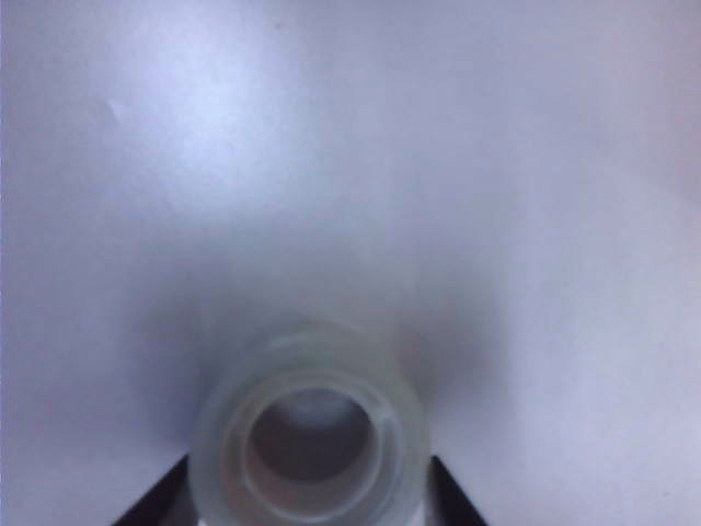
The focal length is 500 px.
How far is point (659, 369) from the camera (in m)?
0.12
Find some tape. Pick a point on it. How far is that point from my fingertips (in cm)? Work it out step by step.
Where the fingertips would meet: at (311, 463), depth ≈ 9.5 cm
Tape: at (310, 438), depth ≈ 10.8 cm
Forward = object depth − fingertip depth = 10.8 − 9.5 = 1.3 cm
Right of the fingertips ≈ -0.1 cm
Down from the fingertips ≈ 0.0 cm
Distance = √(forward² + right² + down²) = √(1.3² + (-0.1)² + 0.0²) = 1.3 cm
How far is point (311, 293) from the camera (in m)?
0.11
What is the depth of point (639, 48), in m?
0.12
